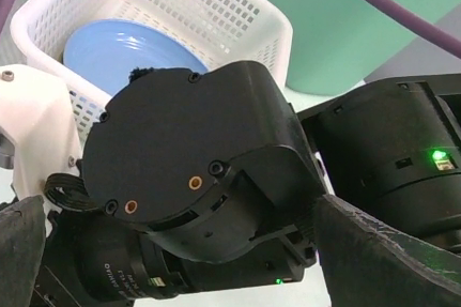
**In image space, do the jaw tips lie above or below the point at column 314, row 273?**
above

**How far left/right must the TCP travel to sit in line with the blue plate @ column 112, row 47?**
left 82 mm

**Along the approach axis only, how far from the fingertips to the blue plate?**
roughly 361 mm

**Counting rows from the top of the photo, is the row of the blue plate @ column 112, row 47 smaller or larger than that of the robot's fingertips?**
smaller

